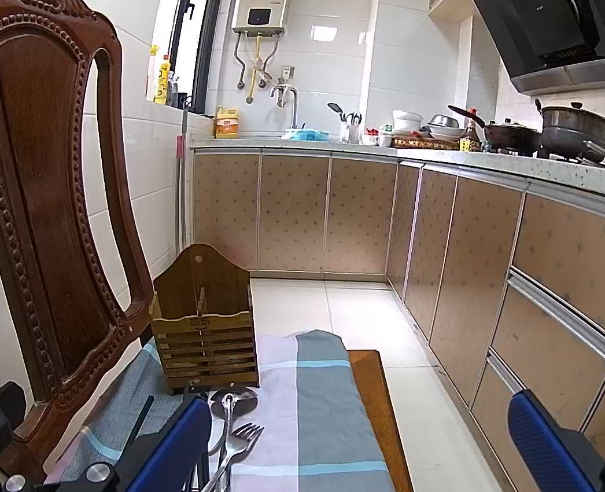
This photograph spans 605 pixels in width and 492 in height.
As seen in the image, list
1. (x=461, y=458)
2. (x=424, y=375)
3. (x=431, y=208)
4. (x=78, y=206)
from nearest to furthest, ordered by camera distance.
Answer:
(x=78, y=206), (x=461, y=458), (x=424, y=375), (x=431, y=208)

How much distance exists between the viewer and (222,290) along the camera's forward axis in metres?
0.49

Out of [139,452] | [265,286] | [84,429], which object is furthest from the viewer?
[265,286]

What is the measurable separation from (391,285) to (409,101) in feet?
3.56

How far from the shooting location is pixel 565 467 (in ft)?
0.17

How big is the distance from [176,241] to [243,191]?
18.60 inches

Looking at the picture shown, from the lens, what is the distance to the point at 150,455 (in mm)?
70

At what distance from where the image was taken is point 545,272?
62.3 centimetres

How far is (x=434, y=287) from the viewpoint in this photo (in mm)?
1271

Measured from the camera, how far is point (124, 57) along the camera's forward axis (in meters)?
0.97

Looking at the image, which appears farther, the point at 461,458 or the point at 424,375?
the point at 424,375

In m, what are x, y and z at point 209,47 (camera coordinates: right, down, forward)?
(-0.659, -1.310, 2.042)

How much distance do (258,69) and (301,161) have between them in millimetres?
810

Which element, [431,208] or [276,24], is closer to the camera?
[431,208]

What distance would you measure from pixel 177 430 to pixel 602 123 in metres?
1.24

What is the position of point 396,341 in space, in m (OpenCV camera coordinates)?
(0.390, 0.397, 1.419)

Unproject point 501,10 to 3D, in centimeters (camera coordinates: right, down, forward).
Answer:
(79.7, -109.1, 114.0)

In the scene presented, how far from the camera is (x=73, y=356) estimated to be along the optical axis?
1.141 feet

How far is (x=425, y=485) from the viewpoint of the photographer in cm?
71.1

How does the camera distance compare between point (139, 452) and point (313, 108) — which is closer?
point (139, 452)

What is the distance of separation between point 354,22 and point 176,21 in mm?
1124

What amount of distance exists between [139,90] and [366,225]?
4.462ft

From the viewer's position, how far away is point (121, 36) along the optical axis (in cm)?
91.0
